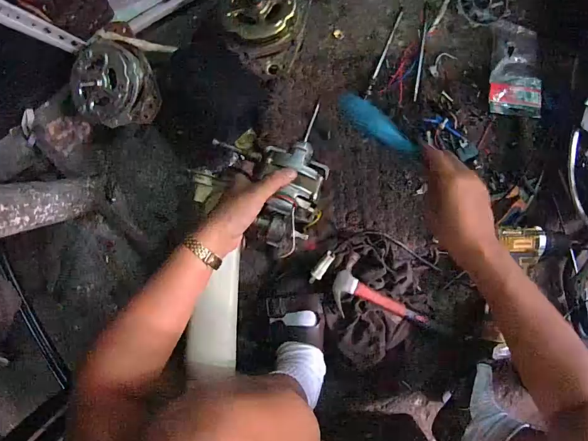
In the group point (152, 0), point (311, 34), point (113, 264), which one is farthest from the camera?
point (113, 264)

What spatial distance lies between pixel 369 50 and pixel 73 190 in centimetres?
50.2

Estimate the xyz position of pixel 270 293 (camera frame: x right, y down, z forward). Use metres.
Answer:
(-0.039, 0.116, 0.614)

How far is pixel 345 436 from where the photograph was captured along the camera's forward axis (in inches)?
26.74

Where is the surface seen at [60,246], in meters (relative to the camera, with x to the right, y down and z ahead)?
(-0.442, 0.063, 0.638)

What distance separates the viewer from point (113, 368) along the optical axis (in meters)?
0.338

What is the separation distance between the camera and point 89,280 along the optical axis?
0.658 m

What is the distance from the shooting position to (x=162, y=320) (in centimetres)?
37.8

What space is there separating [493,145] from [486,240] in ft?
0.925

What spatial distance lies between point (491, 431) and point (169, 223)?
2.032 ft

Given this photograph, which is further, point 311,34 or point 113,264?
point 113,264

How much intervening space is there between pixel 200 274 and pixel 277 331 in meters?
0.235

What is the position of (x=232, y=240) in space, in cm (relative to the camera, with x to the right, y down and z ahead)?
(-6.9, 2.3, 43.2)

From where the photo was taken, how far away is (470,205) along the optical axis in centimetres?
37.5

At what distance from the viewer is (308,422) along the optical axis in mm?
282

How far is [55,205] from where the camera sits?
44.3cm

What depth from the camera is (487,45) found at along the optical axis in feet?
1.803

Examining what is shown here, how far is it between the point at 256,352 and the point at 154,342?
25.8 cm

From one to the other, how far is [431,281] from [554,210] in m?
0.266

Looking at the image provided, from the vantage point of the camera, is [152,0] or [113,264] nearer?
[152,0]

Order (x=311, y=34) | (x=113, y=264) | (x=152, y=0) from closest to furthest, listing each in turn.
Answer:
(x=152, y=0) → (x=311, y=34) → (x=113, y=264)

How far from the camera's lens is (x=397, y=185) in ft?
1.959
